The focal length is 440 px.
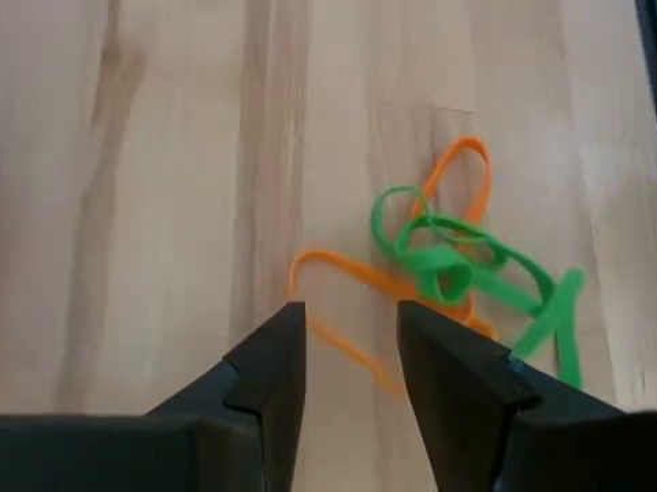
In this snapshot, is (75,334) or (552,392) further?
(75,334)

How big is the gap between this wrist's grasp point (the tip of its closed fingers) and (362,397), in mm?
42

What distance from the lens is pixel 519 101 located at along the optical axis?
0.610ft

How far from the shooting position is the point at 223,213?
0.14 m

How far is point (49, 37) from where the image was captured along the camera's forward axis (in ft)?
0.46

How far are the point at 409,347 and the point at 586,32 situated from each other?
0.626ft

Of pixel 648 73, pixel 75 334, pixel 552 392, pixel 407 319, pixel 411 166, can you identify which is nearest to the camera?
pixel 552 392

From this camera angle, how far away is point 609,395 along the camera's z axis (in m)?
0.16

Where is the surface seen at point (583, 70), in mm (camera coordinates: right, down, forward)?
(113, -78, 200)

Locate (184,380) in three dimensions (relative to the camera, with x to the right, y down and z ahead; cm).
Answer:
(-4.2, 4.0, 12.8)

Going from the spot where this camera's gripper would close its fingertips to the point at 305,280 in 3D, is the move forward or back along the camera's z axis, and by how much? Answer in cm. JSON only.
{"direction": "forward", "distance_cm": 3.5}

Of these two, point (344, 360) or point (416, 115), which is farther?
point (416, 115)

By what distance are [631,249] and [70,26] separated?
0.23 meters

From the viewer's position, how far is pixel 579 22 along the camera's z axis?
207 millimetres

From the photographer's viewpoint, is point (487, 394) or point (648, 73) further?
point (648, 73)

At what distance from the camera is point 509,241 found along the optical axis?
0.17m

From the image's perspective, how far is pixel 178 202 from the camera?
140mm

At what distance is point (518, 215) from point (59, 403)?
0.544 feet

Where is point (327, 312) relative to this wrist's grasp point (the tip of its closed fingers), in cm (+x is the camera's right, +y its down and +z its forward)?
(-0.6, 0.1, 3.4)

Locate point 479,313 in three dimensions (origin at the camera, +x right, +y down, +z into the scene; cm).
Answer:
(5.0, 2.3, 15.0)

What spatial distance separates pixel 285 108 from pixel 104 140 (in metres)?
0.06

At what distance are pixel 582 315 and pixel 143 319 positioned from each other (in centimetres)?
15.5

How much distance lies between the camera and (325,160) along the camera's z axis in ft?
0.51

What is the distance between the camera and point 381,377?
14.3 centimetres

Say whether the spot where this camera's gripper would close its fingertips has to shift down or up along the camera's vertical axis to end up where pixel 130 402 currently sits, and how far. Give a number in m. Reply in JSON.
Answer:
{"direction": "down", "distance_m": 0.025}

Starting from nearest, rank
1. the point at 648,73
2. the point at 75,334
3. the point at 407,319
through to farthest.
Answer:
the point at 407,319
the point at 75,334
the point at 648,73
